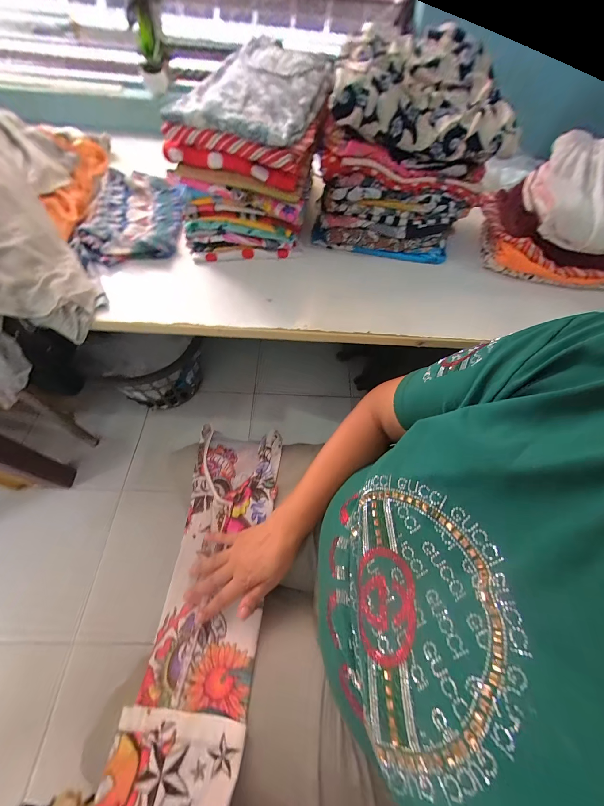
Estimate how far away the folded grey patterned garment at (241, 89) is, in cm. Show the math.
Endpoints: (165, 107), (298, 140)
True size ≈ 19.3 cm
Size in pixels = √((298 − 165)² + (140 − 107)²) = 137 px
Focal length ≈ 290 px
Distance from the camera = focal length × true size / size in pixels = 290 × 19.3 / 137 = 40.9 cm
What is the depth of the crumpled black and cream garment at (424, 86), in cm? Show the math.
Endpoints: (329, 110), (513, 110)
True size ≈ 27.4 cm
Size in pixels = 513 − 329 = 184 px
Distance from the camera = focal length × true size / size in pixels = 290 × 27.4 / 184 = 43.2 cm
